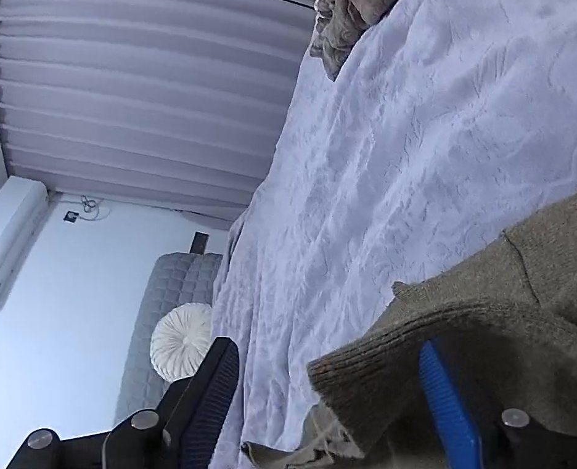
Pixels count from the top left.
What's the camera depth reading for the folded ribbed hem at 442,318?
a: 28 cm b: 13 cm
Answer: b: 13 cm
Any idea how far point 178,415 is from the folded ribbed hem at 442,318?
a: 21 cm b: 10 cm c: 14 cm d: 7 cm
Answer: b: 10 cm
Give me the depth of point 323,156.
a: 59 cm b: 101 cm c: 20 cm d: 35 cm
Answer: a: 59 cm
